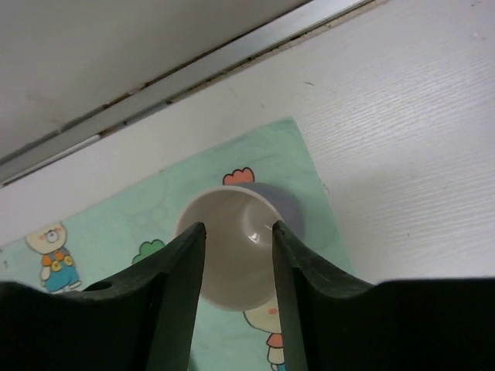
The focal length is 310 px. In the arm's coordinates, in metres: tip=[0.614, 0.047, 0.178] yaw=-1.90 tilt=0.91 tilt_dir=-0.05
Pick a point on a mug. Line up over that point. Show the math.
Mug: pixel (240, 214)
Going straight down, the gripper lands at: (292, 207)
Gap right in the picture ≈ -0.041 m
Gap up in the picture ≈ -0.006 m
Picture right, in the arm's axes = (cos(yaw), sin(yaw)) = (cos(-1.90), sin(-1.90)) = (-0.323, -0.946)
Picture up, in the arm's axes = (-sin(yaw), cos(yaw)) = (0.946, -0.323)
Move = gap right · picture right + gap up · picture up = -0.041 · (-0.323, -0.946) + (-0.006) · (0.946, -0.323) = (0.008, 0.041) m
New position = tip + move = (0.614, 0.047) + (0.008, 0.041) = (0.622, 0.088) m
Length of the move = √(0.008² + 0.041²) = 0.042 m
Lined up already (within 0.02 m)? 0.042 ≥ 0.02, so no
